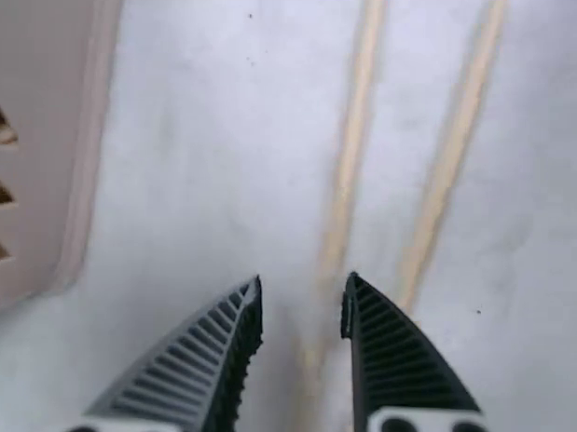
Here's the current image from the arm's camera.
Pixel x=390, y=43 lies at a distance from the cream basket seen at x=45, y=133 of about 10.2cm.
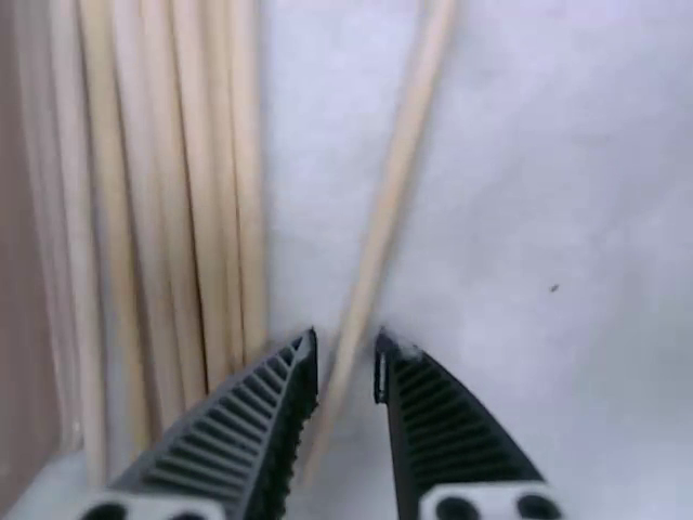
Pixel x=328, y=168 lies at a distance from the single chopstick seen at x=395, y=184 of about 1.6cm.
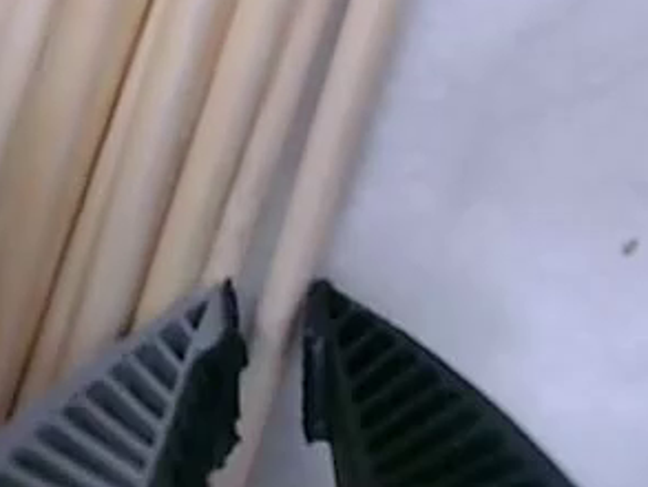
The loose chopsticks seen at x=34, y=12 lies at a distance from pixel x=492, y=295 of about 6.8cm.
